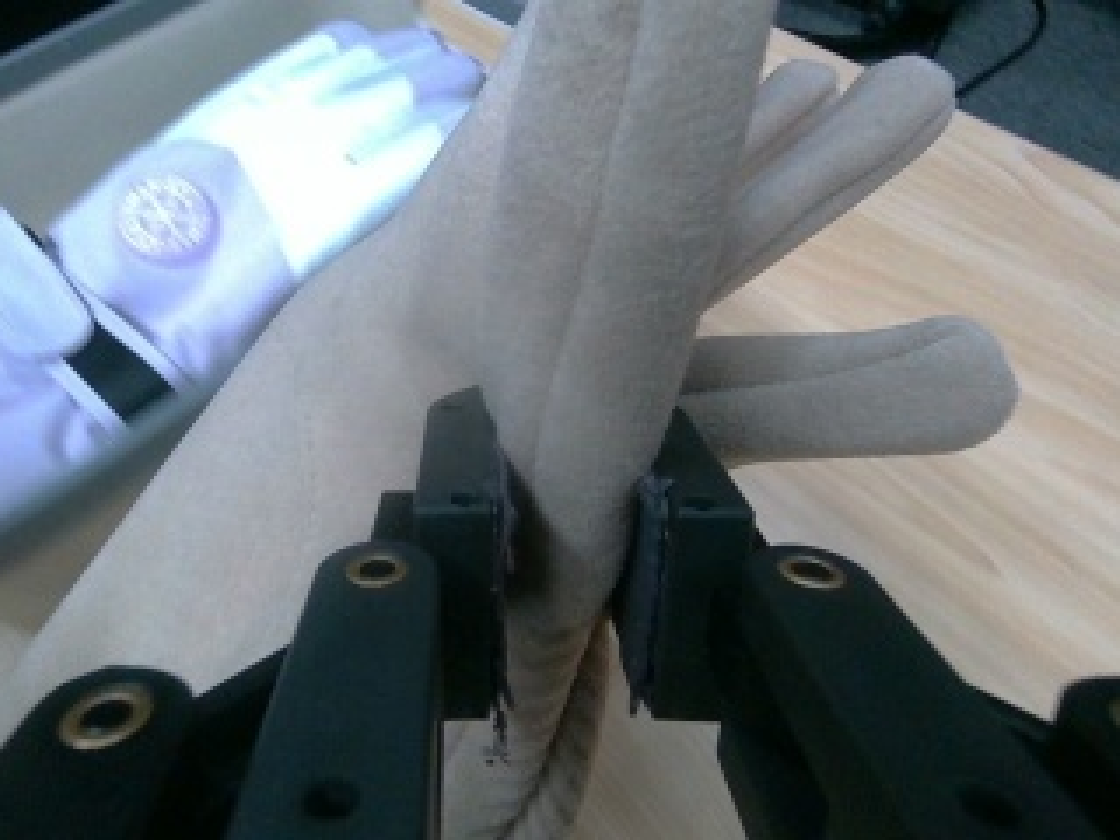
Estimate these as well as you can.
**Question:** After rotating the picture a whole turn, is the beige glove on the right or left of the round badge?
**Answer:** Right.

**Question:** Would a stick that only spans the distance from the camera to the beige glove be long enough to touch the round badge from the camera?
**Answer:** No.

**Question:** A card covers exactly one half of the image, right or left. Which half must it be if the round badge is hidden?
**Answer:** Left.

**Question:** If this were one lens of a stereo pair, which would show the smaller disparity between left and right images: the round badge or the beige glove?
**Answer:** The round badge.

